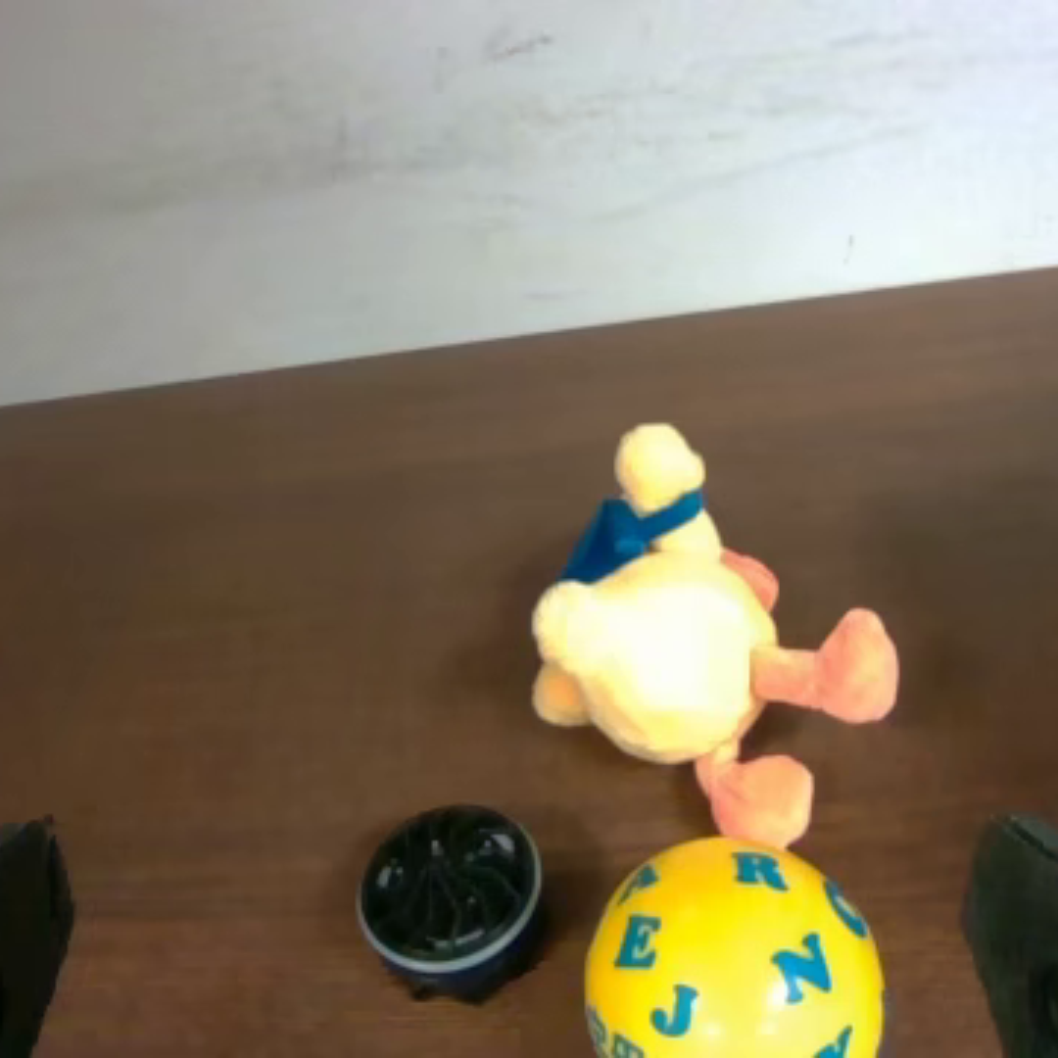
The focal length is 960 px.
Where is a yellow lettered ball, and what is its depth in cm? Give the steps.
Position in the image: (733, 959)
Edge pixels: (592, 947), (874, 947)
Size in the image = 874 - 592 = 282 px
Actual size ≈ 6.4 cm
Distance = focal length × actual size / size in the image = 960 × 6.4 / 282 = 21.8 cm
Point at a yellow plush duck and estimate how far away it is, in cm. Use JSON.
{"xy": [668, 665], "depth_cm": 28.5}
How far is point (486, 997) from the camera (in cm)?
25.8
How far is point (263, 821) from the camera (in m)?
0.322
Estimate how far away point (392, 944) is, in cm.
25.2
